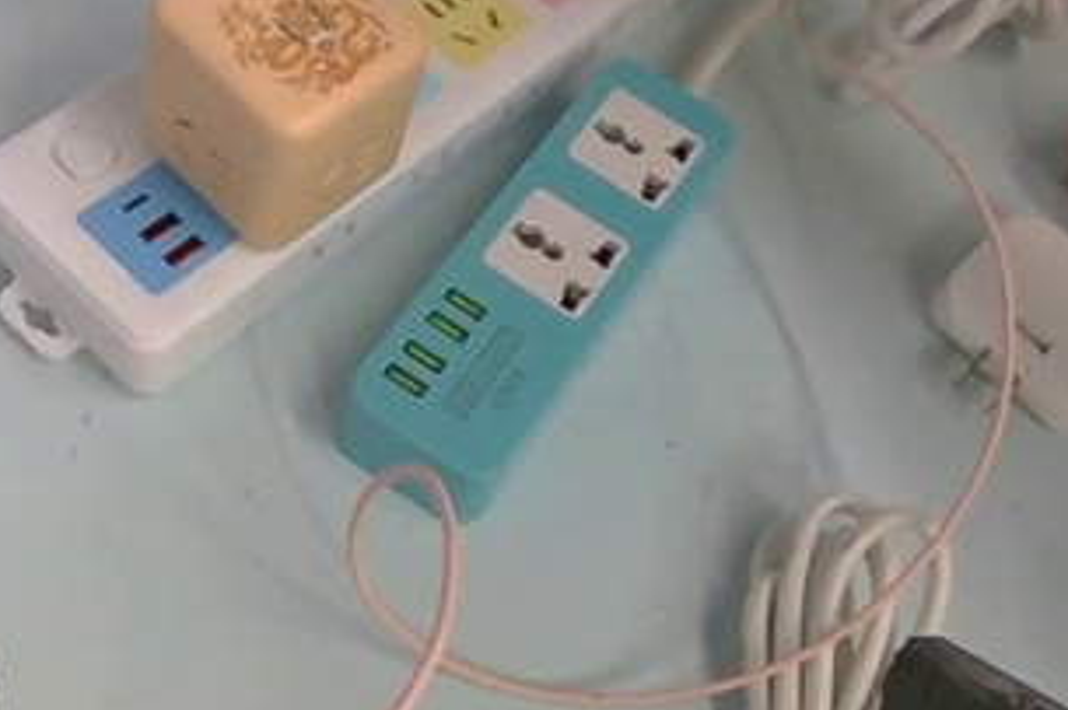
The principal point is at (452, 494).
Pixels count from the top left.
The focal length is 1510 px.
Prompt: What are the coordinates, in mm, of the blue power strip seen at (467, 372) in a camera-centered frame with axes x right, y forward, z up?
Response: (4, 419, 34)

